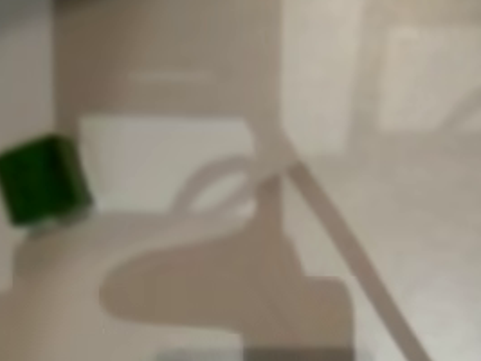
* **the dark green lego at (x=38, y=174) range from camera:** 13.9 centimeters
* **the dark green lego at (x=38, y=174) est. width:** 1.8 centimeters
